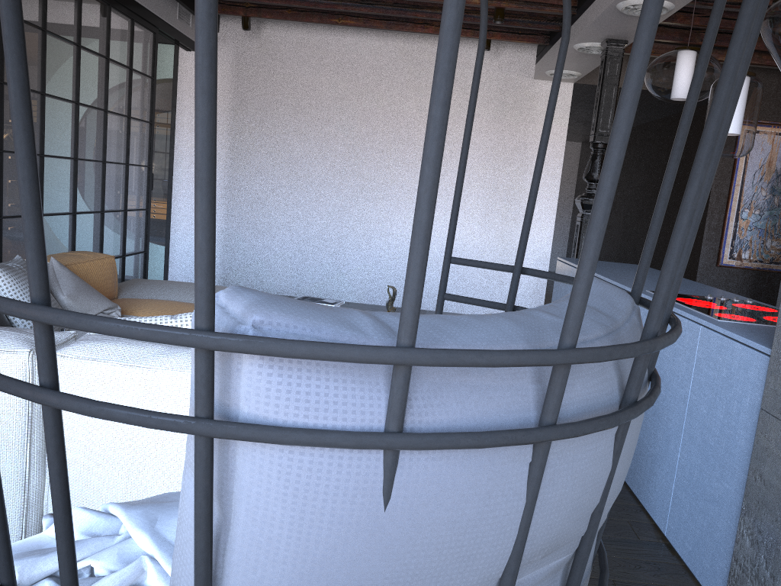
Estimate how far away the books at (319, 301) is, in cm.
401.8
